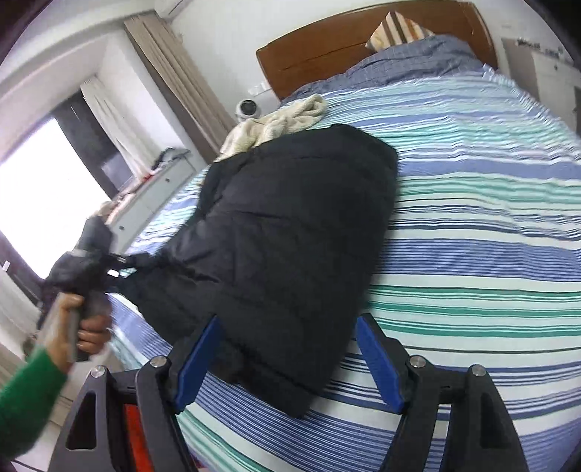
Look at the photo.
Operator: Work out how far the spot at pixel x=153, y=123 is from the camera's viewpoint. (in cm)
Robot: The camera's distance to the spot at pixel x=153, y=123 comes out to 180.7 cm.
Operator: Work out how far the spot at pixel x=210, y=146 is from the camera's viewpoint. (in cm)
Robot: The camera's distance to the spot at pixel x=210, y=146 comes out to 198.2 cm.
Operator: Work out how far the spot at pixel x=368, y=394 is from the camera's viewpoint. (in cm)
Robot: The camera's distance to the spot at pixel x=368, y=394 comes out to 15.2 cm.
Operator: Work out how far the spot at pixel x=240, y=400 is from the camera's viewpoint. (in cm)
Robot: The camera's distance to the spot at pixel x=240, y=400 comes out to 19.1 cm.
